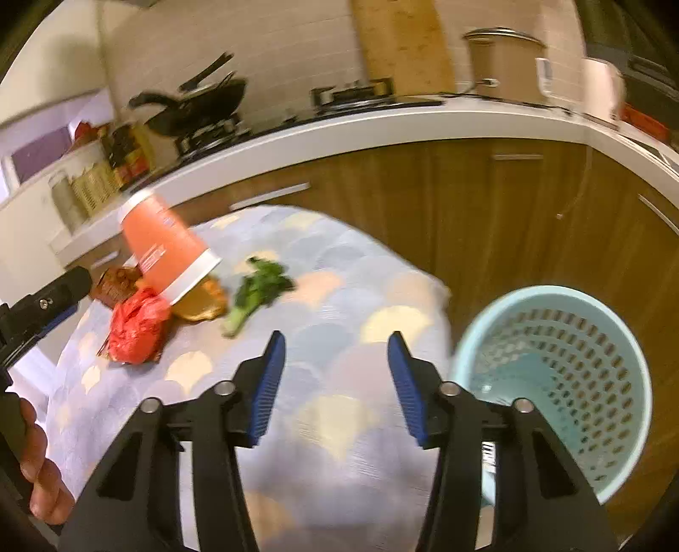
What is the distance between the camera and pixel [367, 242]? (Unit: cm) The depth is 29.6 centimetres.
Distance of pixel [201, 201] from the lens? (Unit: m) I'd say 0.419 metres.
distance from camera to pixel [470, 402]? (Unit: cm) Its depth is about 6.7 centimetres.
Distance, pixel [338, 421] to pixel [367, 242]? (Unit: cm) 19.7 centimetres or so.
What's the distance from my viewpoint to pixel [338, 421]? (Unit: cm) About 15.9 centimetres.
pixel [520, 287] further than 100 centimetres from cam No.
